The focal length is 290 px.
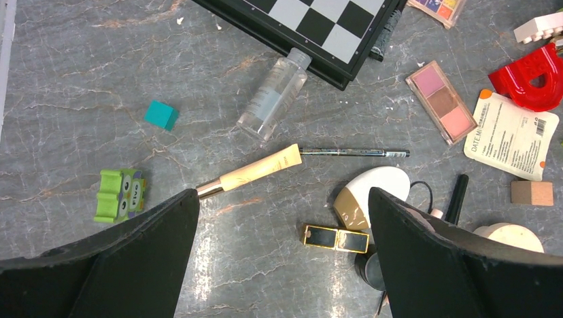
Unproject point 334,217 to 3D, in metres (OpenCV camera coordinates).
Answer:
(0.065, 0.072, 0.357)

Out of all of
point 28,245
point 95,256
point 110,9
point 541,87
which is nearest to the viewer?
point 95,256

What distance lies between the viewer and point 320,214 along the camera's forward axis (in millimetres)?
356

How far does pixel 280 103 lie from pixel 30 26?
0.30 m

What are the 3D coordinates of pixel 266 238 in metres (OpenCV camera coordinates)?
(-0.018, 0.094, 0.347)

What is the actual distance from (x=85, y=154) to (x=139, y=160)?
0.198ft

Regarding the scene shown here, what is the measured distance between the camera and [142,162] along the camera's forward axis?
1.119 feet

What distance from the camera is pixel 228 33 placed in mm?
365

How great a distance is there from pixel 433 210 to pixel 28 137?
485 millimetres

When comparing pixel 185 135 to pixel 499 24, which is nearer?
pixel 185 135

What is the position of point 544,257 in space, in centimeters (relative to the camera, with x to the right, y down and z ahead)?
(5.7, 2.1, 6.2)

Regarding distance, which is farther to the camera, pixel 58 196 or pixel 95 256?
pixel 58 196

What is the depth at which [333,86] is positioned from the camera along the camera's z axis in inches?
14.65

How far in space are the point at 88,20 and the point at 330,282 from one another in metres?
0.43

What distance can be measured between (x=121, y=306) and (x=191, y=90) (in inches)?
12.10

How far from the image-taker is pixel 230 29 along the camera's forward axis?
1.198 feet

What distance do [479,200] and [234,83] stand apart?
35.0 centimetres

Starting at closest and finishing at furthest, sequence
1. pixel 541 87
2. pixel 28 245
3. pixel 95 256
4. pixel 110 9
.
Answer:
1. pixel 95 256
2. pixel 28 245
3. pixel 110 9
4. pixel 541 87

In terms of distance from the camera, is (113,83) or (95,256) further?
(113,83)

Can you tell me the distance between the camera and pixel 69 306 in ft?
0.20

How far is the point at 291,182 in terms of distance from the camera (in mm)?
356

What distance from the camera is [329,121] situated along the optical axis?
0.37 meters

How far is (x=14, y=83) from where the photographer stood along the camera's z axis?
335 millimetres
